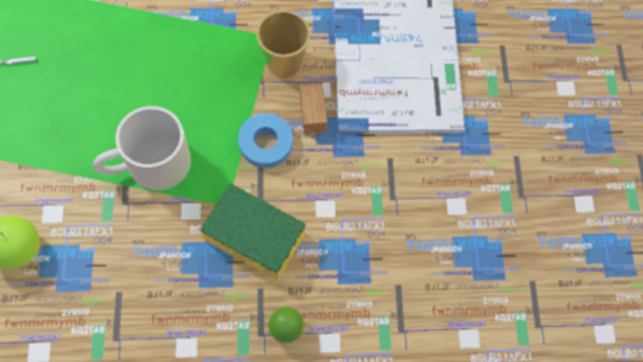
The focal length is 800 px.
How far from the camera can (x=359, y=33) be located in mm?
1121

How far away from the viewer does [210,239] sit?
0.995 meters

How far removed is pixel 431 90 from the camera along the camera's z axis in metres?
1.093

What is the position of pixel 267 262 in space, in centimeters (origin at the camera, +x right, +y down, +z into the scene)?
(-6.5, 9.8, 96.9)

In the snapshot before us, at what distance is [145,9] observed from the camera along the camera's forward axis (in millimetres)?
1135

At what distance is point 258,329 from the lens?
0.981 meters

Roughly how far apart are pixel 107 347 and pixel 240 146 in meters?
0.294

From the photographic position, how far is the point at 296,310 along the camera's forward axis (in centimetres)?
96.3

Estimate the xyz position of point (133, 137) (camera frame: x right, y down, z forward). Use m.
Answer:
(-0.239, -0.056, 1.033)

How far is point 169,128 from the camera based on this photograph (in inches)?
40.90

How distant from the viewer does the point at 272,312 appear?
989 mm

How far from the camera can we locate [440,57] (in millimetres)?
1111

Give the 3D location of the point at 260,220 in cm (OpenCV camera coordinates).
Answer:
(-7.5, 4.7, 98.8)
